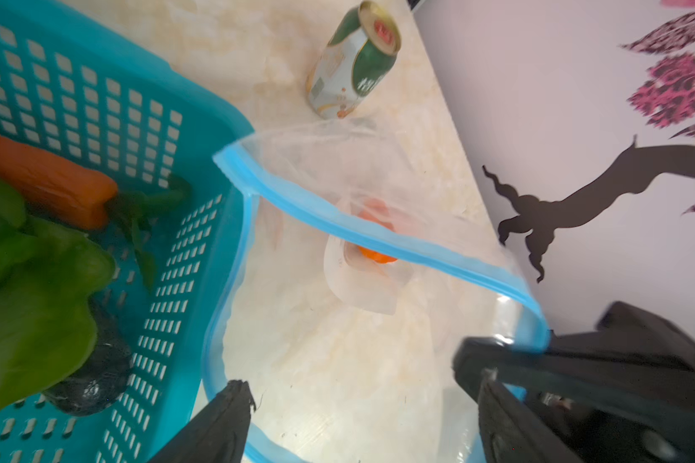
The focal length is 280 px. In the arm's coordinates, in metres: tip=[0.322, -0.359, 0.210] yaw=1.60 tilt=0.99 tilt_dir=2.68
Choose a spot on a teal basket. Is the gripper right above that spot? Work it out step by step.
Teal basket: pixel (85, 83)
Spot straight below the gripper: (228, 370)
Gap right in the picture ~ -0.116 m
Gap up in the picture ~ 0.145 m
Picture right, in the arm's axes = (cos(yaw), sin(yaw)) = (cos(1.60), sin(1.60)) = (-0.029, 1.000)
Picture up, in the arm's axes = (-sin(yaw), cos(yaw)) = (-1.000, -0.029)
Move = gap right * picture right + gap up * picture up = -0.116 * (-0.029, 1.000) + 0.145 * (-1.000, -0.029) = (-0.142, -0.120) m
Target = tip + move = (0.322, -0.359) + (-0.142, -0.120) = (0.180, -0.479) m
Distance to move = sqrt((-0.142)**2 + (-0.120)**2) = 0.186 m
Lined up (within 0.02 m)? 0.186 >= 0.02, so no
